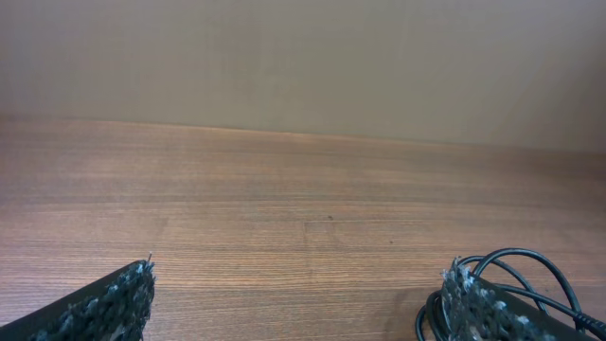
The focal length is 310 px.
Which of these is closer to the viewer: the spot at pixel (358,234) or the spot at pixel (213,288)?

From the camera's viewpoint, the closer of the spot at pixel (358,234) and the spot at pixel (213,288) is the spot at pixel (213,288).

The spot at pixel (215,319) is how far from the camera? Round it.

The distance from the camera to the spot at pixel (215,319) comes out to 26 centimetres.

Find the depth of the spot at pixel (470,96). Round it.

The camera depth at the spot at pixel (470,96) is 64 centimetres.

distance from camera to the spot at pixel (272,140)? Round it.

Measured from the camera, the spot at pixel (272,140) is 58 centimetres away.

